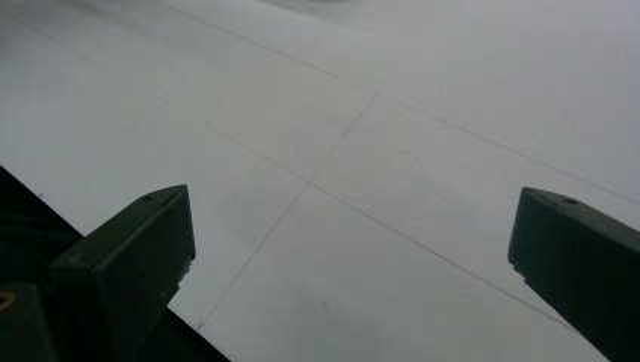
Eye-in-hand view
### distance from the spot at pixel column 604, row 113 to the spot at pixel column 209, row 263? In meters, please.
approx. 0.287 m

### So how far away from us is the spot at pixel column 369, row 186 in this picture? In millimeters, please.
approx. 215 mm

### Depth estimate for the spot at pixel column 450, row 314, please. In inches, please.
approx. 6.9 in

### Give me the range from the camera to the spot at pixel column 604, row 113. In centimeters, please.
approx. 23.1 cm

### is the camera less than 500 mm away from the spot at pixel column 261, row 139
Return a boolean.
true

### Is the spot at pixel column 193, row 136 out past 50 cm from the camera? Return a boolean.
false

